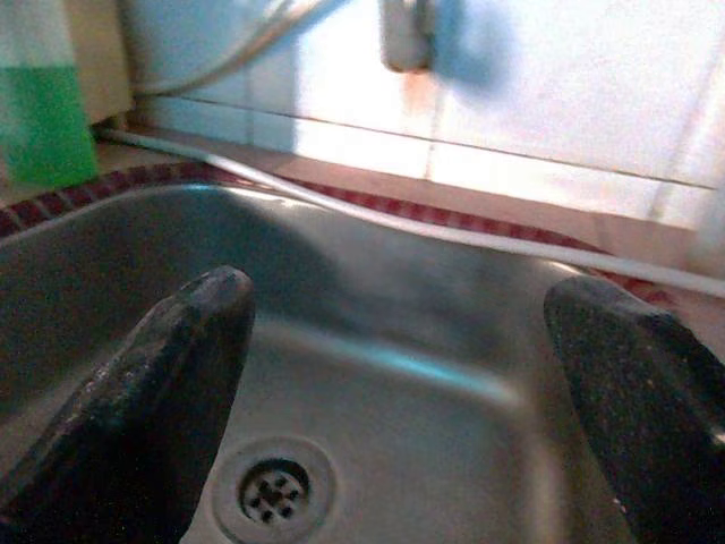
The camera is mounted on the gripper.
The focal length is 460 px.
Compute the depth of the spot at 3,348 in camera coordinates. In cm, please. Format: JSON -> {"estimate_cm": 30.4}
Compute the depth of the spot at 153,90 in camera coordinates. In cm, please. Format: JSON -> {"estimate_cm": 48.0}
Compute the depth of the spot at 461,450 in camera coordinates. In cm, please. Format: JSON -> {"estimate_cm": 34.9}
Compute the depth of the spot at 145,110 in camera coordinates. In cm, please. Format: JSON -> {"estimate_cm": 49.7}
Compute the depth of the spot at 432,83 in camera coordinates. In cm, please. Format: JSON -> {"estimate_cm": 38.9}
